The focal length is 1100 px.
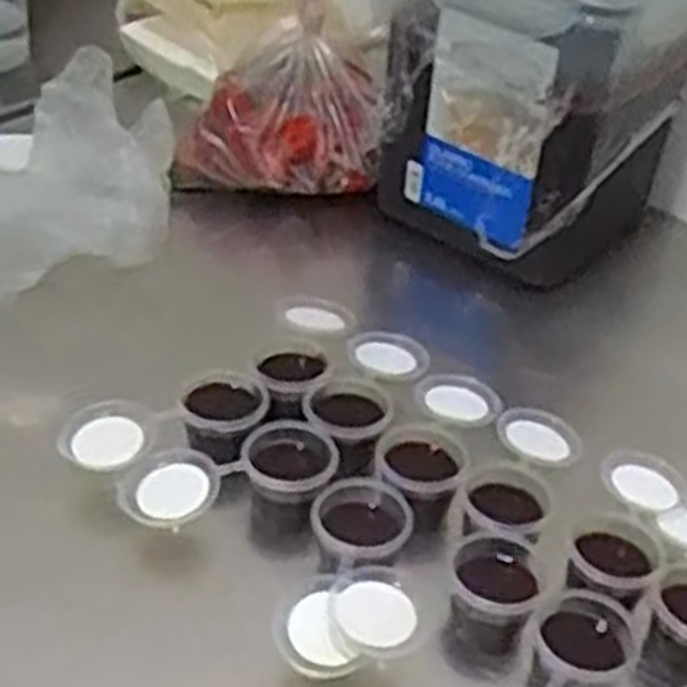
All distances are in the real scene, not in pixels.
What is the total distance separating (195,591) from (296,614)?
0.06m

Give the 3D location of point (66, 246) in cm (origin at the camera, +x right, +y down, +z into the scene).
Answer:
(-13.6, -4.7, 54.5)

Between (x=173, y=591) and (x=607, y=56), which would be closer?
(x=173, y=591)

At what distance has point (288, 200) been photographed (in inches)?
25.83

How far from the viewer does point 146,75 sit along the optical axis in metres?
0.75

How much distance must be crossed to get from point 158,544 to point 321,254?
0.25m

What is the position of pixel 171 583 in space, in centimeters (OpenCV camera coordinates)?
(-7.0, 9.9, 45.3)

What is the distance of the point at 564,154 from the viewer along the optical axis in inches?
21.89

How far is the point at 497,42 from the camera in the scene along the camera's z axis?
1.772 ft

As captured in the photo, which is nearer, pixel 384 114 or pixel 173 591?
pixel 173 591

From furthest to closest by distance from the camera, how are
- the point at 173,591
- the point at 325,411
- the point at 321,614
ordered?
the point at 325,411 → the point at 173,591 → the point at 321,614

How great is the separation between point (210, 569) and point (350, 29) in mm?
356

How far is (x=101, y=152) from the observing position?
601 mm

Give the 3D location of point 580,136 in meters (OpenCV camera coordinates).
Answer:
(0.119, -0.104, 0.548)

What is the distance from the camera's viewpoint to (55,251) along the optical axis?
53.9cm

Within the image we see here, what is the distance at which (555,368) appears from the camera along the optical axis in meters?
0.63

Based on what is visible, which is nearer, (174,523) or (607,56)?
(174,523)

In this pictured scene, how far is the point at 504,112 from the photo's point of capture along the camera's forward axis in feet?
1.84

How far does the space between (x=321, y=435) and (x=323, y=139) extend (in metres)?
0.23

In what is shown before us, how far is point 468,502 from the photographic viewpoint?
18.05 inches

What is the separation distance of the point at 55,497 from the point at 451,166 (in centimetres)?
28.3

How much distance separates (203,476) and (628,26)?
0.927 ft

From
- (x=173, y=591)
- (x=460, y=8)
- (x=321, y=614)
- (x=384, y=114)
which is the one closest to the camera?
(x=321, y=614)
